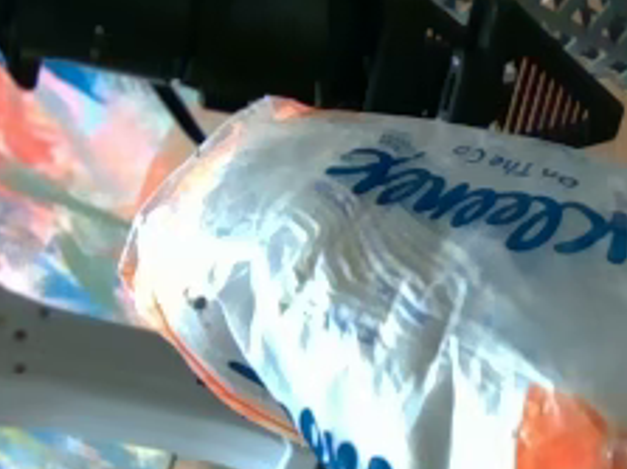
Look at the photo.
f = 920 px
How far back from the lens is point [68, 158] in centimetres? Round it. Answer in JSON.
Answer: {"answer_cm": 114}
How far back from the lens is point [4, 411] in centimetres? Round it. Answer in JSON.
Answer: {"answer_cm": 49}
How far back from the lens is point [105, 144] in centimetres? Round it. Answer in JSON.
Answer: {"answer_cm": 113}
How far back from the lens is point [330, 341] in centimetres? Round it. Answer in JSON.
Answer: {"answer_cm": 8}
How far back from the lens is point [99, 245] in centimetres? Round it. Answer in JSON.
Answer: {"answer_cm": 124}
